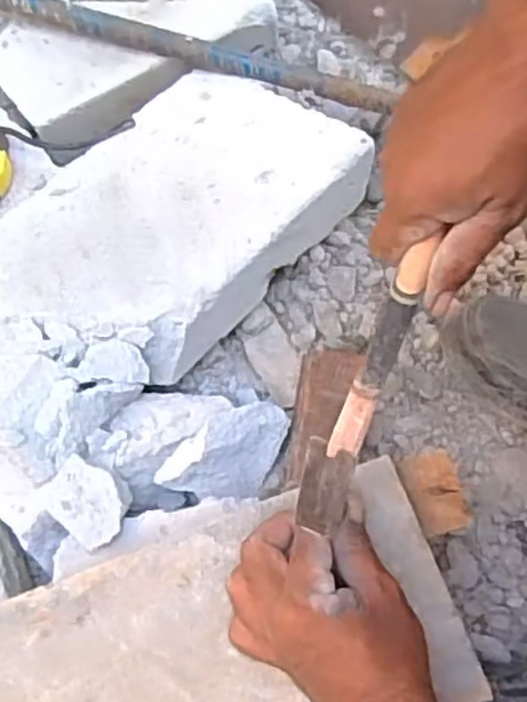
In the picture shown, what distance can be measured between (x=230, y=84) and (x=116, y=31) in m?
0.12

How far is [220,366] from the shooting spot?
0.71 m

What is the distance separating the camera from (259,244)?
0.65 meters

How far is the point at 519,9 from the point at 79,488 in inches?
17.22

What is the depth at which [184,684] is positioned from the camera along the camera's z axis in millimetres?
497

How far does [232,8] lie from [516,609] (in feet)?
1.98

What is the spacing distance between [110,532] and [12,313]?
0.20m

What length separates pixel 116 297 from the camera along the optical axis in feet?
2.05

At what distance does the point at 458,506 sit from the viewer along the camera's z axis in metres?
0.53

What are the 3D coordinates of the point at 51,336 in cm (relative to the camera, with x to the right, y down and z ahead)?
(-17.0, -1.1, 61.3)

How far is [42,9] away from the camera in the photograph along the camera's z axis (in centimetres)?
71.9

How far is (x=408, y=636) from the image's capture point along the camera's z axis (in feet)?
1.44

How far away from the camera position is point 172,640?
504mm

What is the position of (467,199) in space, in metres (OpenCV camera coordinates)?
(0.106, -0.078, 0.404)

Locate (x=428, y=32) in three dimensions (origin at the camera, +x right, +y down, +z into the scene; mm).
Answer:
(164, -316, 780)

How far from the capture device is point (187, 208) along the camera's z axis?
0.67 metres

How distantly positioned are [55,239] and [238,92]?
8.77 inches
